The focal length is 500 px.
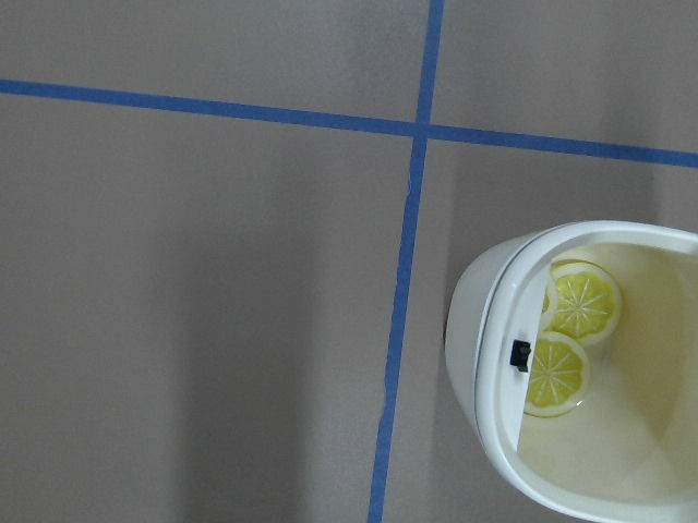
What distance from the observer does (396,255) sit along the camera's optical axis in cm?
35.7

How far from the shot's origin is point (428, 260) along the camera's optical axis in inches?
14.04

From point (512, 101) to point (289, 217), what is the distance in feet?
0.581

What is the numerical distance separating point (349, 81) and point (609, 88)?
0.183 m

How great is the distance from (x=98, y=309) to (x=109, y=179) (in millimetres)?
94

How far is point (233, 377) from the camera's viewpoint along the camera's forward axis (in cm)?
36.0

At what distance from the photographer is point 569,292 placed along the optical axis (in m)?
0.345

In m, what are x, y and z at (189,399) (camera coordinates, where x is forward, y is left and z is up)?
(0.360, 0.115, -0.100)

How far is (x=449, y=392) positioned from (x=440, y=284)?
77 millimetres

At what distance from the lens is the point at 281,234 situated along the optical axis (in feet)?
1.178

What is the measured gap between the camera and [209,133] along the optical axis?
1.182 ft

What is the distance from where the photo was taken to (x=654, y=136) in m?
0.353

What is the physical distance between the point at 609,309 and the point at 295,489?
252mm

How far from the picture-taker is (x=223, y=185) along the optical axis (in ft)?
1.181

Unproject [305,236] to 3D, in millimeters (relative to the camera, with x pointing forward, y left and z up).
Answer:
(359, 32, 16)

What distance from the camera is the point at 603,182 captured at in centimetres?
35.4

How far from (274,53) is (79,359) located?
26.0 cm

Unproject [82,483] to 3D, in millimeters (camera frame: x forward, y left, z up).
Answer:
(362, 193, -161)
